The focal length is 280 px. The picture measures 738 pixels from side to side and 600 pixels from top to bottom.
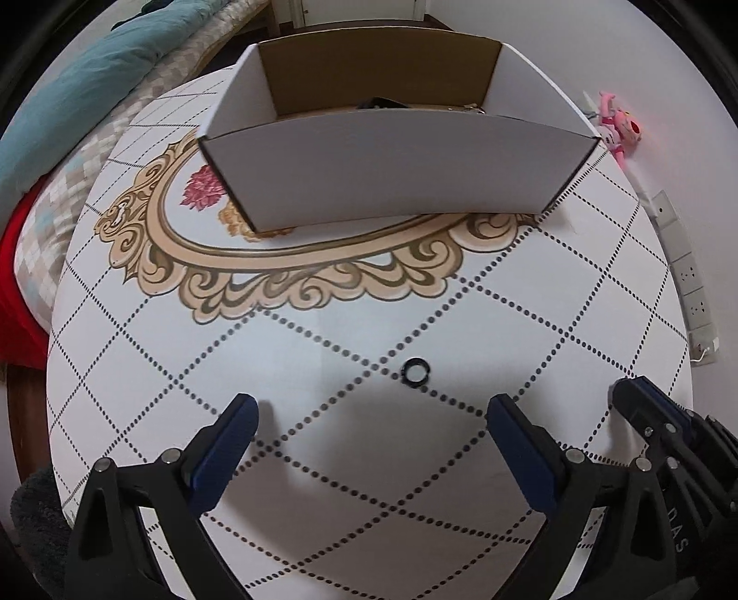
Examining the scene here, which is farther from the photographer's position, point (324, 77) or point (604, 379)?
point (324, 77)

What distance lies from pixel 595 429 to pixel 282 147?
8.12 inches

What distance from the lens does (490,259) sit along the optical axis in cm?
14.0

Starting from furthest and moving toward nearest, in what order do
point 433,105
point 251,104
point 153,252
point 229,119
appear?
point 433,105
point 153,252
point 251,104
point 229,119

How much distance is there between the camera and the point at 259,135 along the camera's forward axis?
8.1 cm

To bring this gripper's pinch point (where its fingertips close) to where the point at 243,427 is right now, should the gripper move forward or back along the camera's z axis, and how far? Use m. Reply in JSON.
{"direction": "back", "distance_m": 0.034}

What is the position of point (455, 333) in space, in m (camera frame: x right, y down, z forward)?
(0.039, 0.010, 0.129)

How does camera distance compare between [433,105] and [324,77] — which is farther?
[433,105]

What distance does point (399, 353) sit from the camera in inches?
4.97

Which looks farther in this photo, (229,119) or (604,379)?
(604,379)

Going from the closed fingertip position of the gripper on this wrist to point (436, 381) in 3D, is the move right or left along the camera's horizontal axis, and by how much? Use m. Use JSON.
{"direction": "right", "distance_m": 0.029}

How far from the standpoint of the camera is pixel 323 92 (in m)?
0.159

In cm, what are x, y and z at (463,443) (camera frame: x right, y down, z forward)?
(4.2, 5.9, 11.4)

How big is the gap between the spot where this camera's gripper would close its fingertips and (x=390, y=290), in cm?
4.7

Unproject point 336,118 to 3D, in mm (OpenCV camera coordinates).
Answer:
(-12, -67, 80)

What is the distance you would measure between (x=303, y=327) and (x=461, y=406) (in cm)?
8.2

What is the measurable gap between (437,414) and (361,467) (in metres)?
0.041

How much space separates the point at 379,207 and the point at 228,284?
88 millimetres

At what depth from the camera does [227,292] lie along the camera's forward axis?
13.4 cm

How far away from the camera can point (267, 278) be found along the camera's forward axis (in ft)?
0.448

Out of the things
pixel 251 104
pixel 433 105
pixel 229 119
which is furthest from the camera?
pixel 433 105

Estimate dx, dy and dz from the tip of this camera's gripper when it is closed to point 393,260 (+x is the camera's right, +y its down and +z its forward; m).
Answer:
(0.011, -0.061, 0.008)

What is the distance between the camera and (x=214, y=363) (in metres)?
0.124

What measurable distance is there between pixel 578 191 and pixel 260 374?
245 mm

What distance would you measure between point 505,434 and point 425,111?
121mm

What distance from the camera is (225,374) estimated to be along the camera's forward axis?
0.402ft

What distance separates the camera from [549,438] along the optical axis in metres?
0.073
